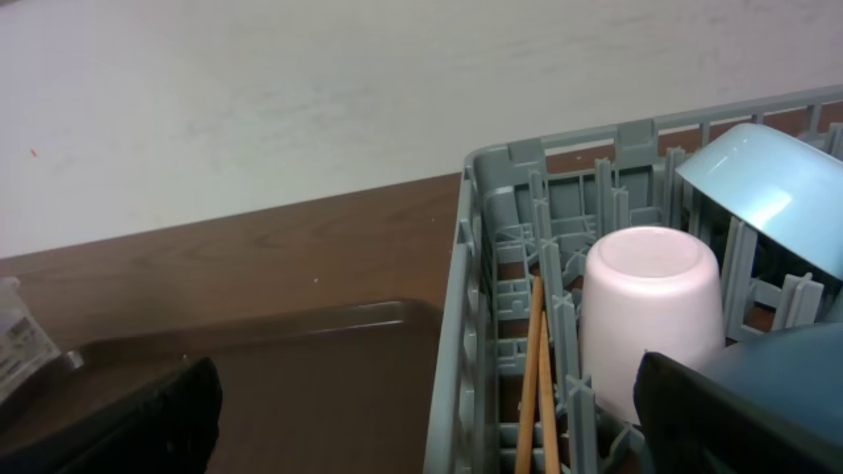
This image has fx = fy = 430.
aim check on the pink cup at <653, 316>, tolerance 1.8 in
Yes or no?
no

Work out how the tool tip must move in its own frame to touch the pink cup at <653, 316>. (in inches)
4.1 in right / 1.6 in down / 3.4 in forward

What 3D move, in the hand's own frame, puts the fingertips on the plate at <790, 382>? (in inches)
4.7 in right / 1.1 in down / 1.3 in forward

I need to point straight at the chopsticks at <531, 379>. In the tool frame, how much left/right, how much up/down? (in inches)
2.7 in right / 4.6 in down

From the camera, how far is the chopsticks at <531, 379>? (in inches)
approx. 10.2 in

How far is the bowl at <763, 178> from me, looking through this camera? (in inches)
approx. 9.0 in

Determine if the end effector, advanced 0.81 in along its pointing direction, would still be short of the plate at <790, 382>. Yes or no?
yes

